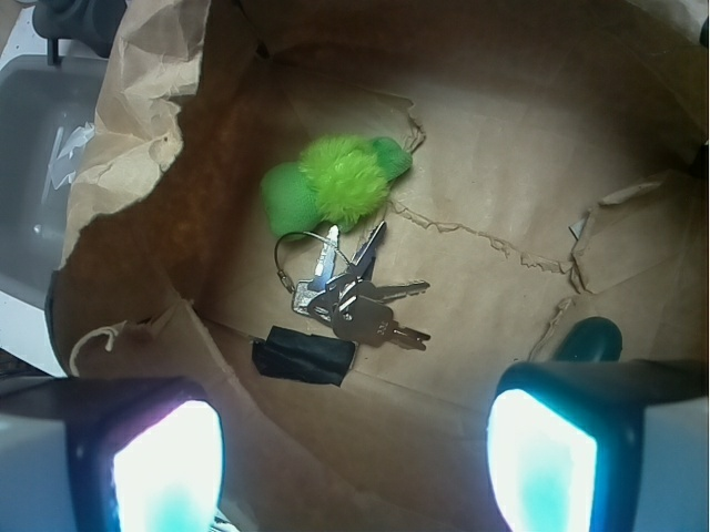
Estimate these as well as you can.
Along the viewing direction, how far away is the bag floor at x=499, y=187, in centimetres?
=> 19.0 cm.
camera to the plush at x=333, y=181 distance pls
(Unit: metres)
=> 0.169 m.
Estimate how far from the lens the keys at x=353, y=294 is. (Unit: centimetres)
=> 19.8 cm.
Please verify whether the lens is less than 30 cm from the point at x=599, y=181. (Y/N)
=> Y.
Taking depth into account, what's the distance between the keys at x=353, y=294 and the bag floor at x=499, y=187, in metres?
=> 0.096 m.
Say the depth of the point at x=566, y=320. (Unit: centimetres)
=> 18.7 cm.
